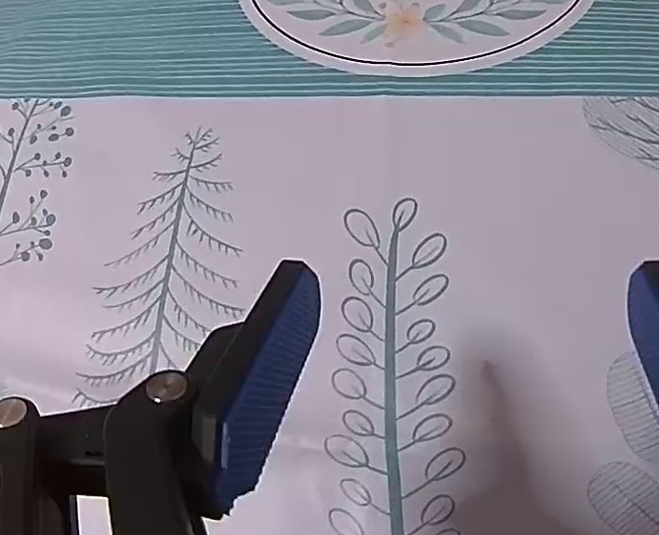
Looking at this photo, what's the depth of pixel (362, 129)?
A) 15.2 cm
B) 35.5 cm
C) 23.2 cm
C
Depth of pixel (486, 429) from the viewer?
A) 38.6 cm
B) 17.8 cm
B
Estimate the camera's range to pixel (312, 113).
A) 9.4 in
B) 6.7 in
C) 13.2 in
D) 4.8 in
A
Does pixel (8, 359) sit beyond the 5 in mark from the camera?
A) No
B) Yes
B
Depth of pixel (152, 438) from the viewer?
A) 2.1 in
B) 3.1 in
B
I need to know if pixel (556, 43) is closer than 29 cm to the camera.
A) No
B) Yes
B
